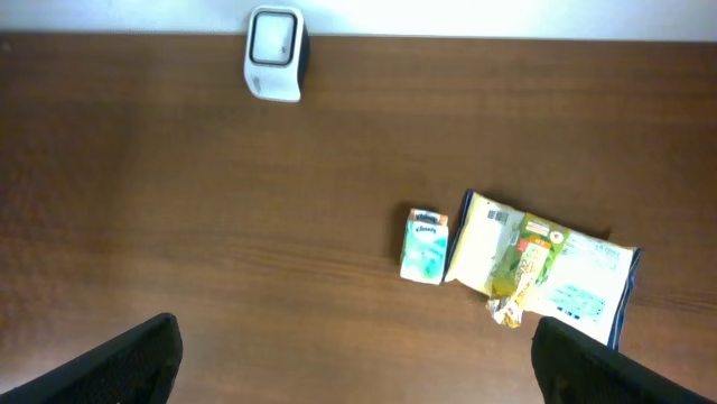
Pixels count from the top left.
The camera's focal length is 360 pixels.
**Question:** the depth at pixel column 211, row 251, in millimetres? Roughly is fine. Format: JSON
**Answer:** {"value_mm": 559}

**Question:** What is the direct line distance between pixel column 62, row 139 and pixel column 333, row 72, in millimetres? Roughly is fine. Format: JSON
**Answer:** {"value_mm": 505}

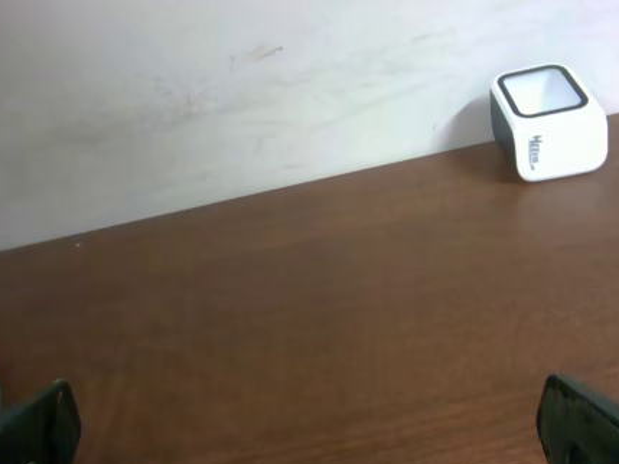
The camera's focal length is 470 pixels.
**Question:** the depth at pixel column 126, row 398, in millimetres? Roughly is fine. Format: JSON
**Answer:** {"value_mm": 355}

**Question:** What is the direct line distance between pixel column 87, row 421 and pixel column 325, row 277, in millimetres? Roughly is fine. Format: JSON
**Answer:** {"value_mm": 223}

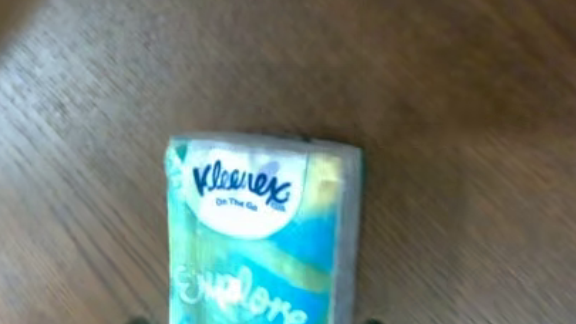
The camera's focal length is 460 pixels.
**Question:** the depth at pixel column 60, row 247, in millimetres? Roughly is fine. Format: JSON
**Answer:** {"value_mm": 191}

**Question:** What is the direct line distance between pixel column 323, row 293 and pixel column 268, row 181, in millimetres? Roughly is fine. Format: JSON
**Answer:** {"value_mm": 31}

